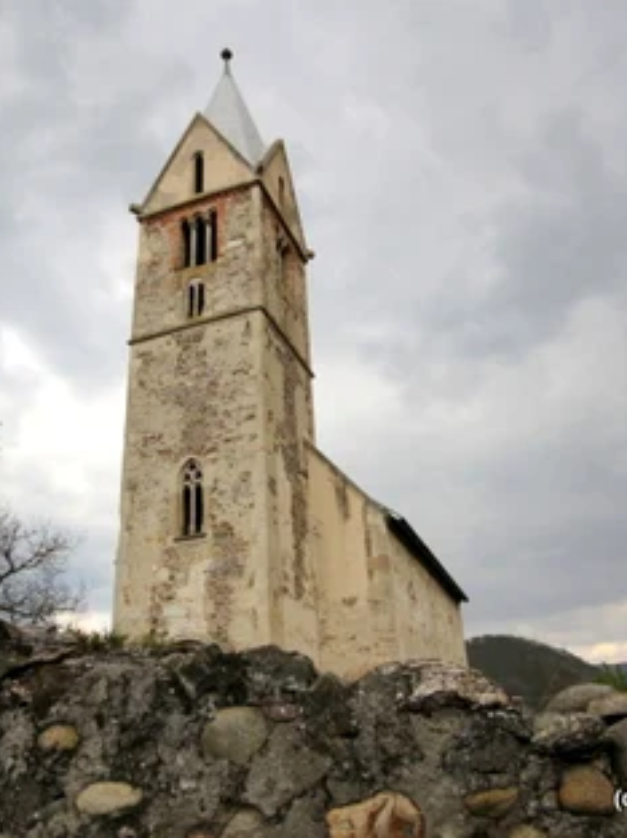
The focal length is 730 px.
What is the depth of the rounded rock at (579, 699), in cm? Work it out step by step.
Edges: (546, 703), (613, 692)
Physical size ≈ 28.4 cm
Size in pixels = √((613 - 546)² + (703 - 692)²) = 68 px
Depth = focal length · physical size / size in pixels = 730 · 28.4 / 68 = 304.9 cm
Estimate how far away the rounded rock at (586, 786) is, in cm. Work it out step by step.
Edges: (558, 789), (615, 789)
Physical size ≈ 20.1 cm
Size in pixels = 615 - 558 = 57 px
Depth = focal length · physical size / size in pixels = 730 · 20.1 / 57 = 257.4 cm
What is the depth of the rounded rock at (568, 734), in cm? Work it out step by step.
Edges: (531, 734), (604, 734)
Physical size ≈ 26.3 cm
Size in pixels = 604 - 531 = 73 px
Depth = focal length · physical size / size in pixels = 730 · 26.3 / 73 = 263.0 cm
